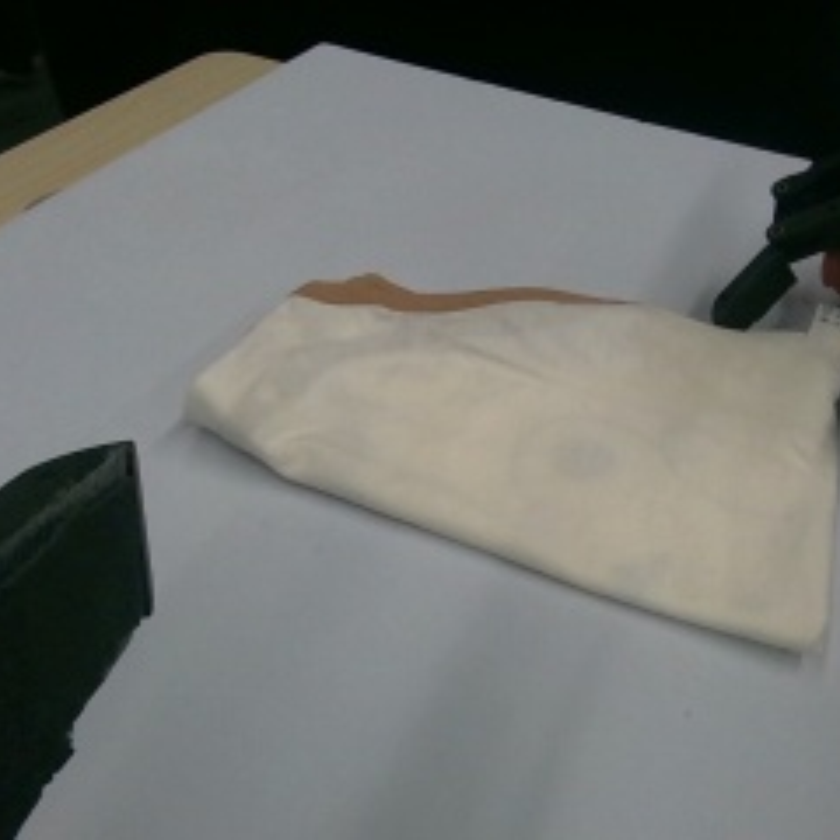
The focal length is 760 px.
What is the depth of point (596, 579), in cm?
24.8
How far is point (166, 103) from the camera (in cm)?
53.3
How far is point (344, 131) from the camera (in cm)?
47.0
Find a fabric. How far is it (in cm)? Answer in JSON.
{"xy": [596, 435], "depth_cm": 29.3}
